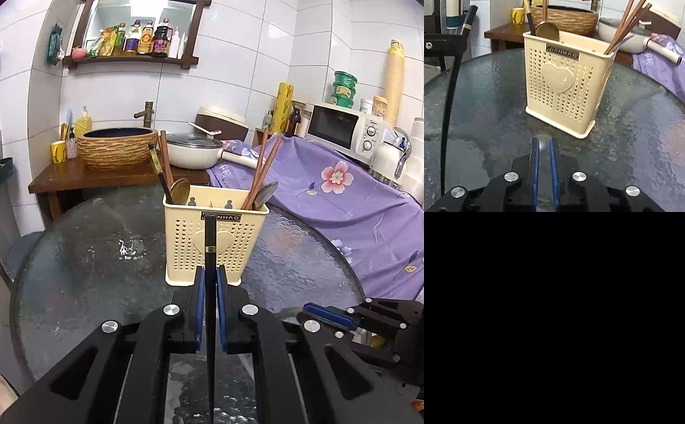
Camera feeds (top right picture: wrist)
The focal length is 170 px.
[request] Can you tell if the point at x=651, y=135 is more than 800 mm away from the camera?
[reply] Nope.
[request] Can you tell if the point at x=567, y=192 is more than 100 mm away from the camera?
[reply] Nope.
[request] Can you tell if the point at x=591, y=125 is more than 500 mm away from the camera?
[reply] Nope.
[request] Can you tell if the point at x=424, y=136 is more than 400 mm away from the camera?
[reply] Nope.
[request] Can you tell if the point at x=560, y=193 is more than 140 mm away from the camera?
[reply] Nope.
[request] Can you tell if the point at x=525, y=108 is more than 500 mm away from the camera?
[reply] Nope.
